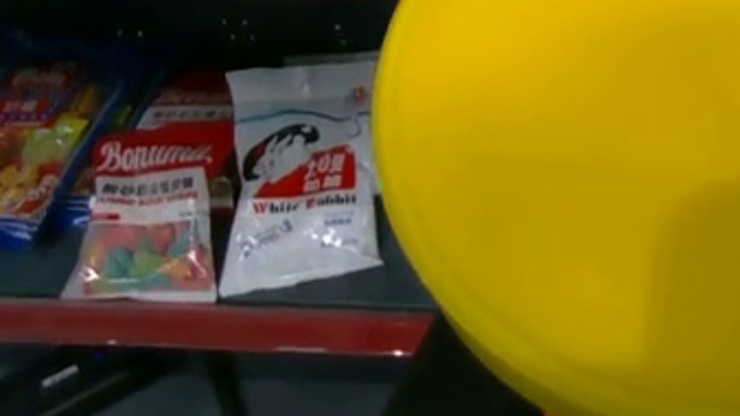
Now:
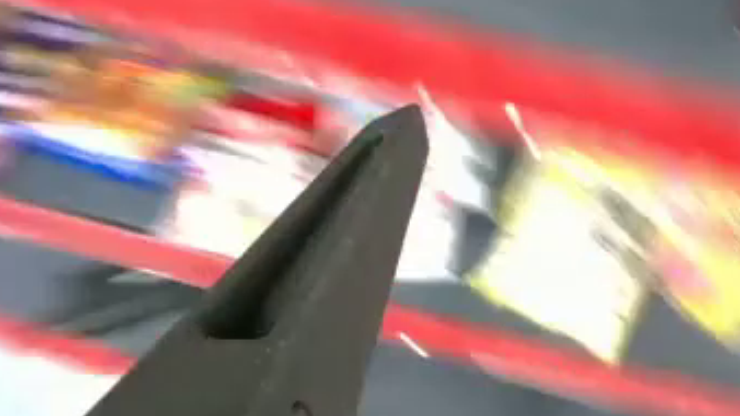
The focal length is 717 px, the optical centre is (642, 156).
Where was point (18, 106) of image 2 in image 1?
out of view
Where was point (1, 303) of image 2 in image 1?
out of view
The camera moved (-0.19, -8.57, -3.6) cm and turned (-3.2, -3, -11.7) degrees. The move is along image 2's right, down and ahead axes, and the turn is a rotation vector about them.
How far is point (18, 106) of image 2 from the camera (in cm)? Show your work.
Same point in image 1: out of view, so can't triangulate
Depth ≈ 69.9 cm
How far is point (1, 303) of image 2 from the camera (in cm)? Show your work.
Same point in image 1: out of view, so can't triangulate
Depth ≈ 96.5 cm
